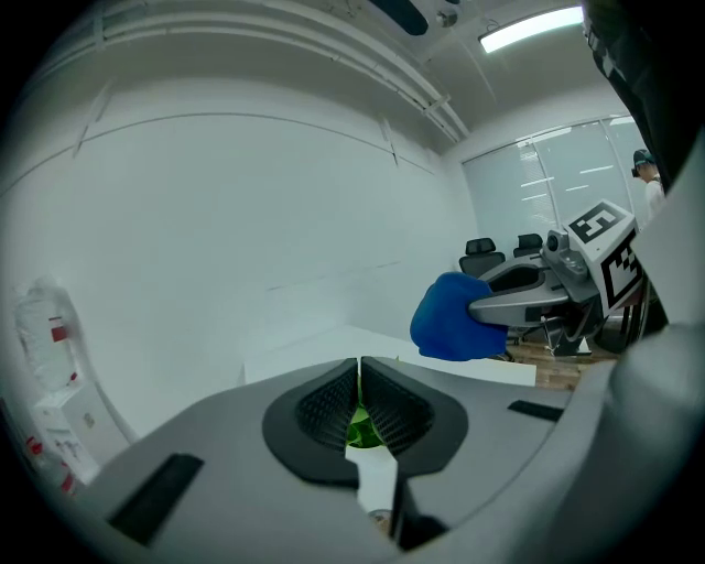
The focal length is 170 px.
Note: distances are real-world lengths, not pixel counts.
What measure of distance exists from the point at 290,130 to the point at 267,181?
436 mm

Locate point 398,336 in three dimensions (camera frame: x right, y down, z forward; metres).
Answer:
(0.350, 0.439, 1.252)

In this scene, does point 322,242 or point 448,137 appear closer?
point 322,242

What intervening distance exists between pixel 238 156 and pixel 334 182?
581mm

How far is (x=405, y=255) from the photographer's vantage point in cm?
134.1

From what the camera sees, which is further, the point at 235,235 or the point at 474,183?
the point at 474,183

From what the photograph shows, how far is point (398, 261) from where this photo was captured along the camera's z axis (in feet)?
4.215

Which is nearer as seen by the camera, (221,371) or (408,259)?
(221,371)

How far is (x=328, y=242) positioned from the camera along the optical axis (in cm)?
94.8

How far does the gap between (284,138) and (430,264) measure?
5.134ft

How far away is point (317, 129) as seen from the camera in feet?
3.034

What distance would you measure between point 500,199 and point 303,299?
2.444 meters

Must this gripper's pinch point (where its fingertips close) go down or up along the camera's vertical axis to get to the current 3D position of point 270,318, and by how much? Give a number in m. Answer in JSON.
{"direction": "down", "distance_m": 0.129}

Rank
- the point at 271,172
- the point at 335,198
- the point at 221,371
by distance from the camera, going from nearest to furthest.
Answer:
the point at 221,371 → the point at 271,172 → the point at 335,198

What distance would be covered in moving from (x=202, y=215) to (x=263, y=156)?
454 mm

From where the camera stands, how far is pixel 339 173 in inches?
39.88

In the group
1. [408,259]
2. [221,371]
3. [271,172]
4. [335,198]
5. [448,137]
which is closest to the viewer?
[221,371]

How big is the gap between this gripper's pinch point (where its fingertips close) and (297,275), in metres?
0.784

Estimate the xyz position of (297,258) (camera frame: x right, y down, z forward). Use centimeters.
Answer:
(-28.8, -11.6, 83.7)

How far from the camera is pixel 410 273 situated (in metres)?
1.364

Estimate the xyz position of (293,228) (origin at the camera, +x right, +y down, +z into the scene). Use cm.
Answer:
(-31.3, -27.3, 82.4)

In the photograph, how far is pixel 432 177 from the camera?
179.3 centimetres

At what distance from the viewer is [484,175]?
1.604m

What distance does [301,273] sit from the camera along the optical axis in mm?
844

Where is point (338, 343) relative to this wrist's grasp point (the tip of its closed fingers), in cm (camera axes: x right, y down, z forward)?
(-8.1, 25.4, 68.2)

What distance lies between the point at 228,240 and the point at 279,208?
0.298m

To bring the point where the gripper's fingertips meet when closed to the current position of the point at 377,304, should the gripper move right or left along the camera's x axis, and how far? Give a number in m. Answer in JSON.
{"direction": "right", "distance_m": 0.155}
